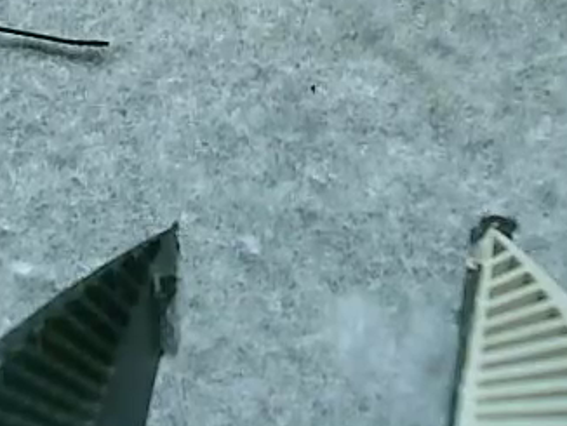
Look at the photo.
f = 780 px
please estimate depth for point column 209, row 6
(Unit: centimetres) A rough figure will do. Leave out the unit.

18

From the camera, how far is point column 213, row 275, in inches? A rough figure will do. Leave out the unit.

7

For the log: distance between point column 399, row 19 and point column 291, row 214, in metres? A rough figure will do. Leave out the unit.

0.05

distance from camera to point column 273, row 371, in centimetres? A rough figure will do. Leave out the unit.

18

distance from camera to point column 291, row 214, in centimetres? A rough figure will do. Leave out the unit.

18

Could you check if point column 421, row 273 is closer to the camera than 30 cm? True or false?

true

